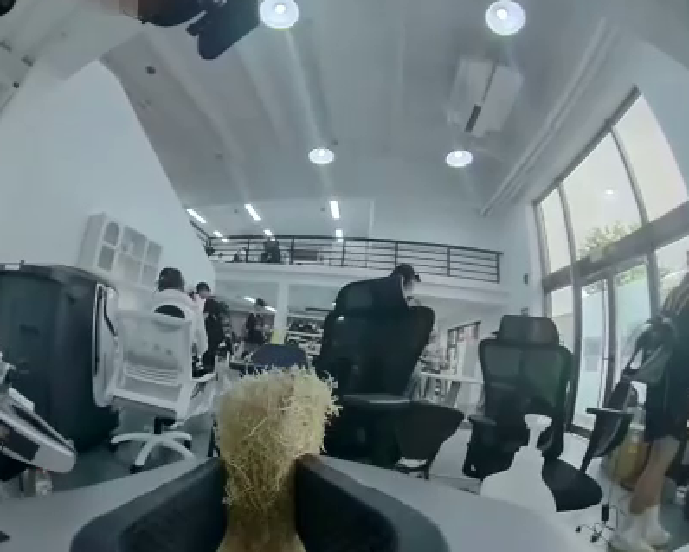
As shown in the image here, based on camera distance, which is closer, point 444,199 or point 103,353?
point 103,353

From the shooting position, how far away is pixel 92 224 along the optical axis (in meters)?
1.877

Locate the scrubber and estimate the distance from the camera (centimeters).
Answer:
(270, 471), 8.0 centimeters

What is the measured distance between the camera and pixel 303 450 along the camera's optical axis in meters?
0.091

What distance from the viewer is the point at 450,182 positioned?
6127 mm

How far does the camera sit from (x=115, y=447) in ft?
2.930

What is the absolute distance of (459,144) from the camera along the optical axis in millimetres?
5172

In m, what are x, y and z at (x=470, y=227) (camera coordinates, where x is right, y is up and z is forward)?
(2.946, 1.168, 6.279)

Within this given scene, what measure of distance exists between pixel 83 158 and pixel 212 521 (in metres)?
3.244

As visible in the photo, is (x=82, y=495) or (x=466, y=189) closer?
(x=82, y=495)

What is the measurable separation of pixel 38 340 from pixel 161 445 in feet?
3.009

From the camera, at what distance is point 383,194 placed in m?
6.576

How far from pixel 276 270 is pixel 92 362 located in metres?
5.290

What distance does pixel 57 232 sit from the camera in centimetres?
149.3

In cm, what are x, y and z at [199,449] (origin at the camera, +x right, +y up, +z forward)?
(-86.8, -109.4, 123.3)

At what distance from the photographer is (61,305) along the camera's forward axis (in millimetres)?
765

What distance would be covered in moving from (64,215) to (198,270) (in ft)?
8.100

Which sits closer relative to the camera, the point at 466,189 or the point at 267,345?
the point at 267,345
